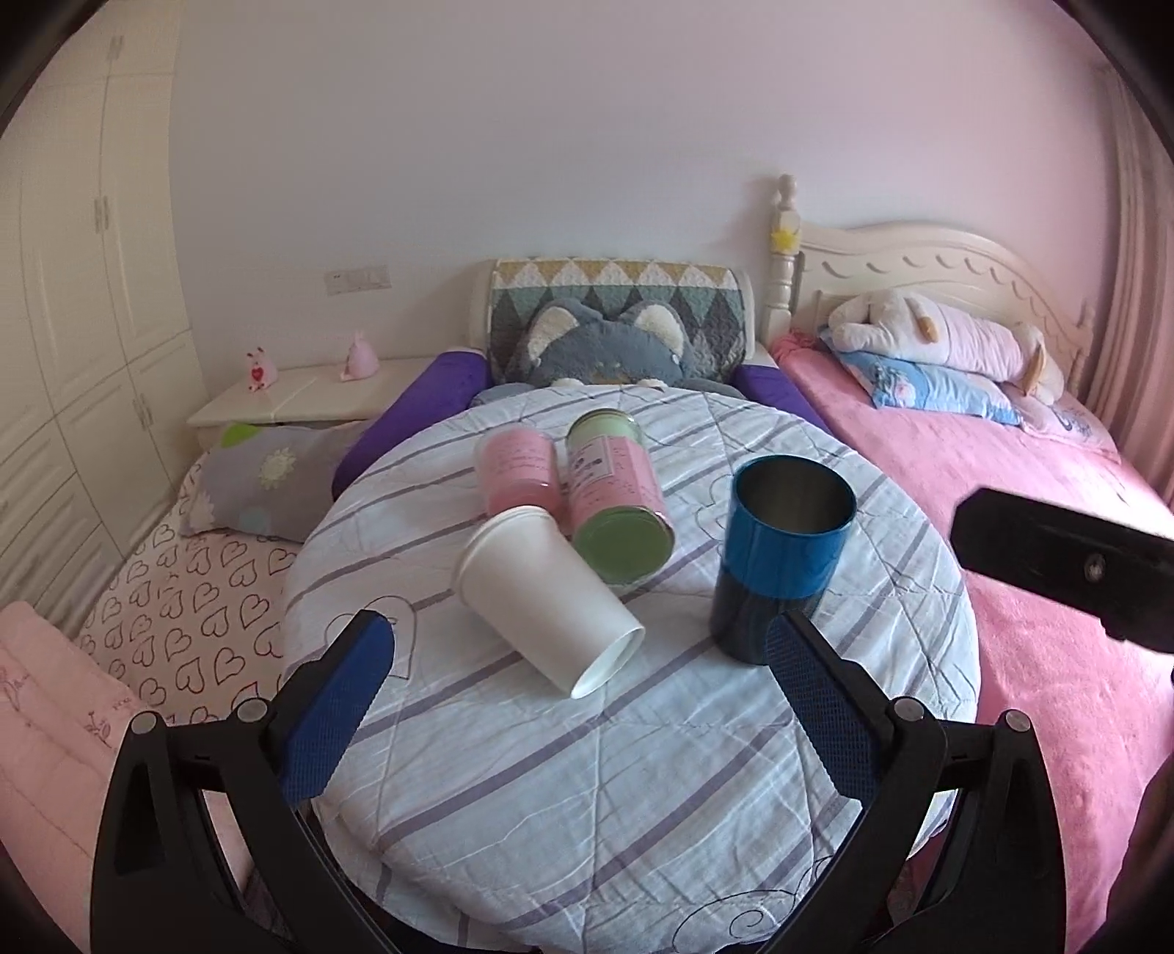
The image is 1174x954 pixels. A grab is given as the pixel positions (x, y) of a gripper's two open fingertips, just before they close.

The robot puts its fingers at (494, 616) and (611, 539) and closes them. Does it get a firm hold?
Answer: No

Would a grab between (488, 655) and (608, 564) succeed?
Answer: Yes

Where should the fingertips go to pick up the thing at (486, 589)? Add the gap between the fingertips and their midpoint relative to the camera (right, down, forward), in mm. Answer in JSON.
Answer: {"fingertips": [[491, 647], [607, 574]], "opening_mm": 79, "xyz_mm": [-12, 66, 233]}

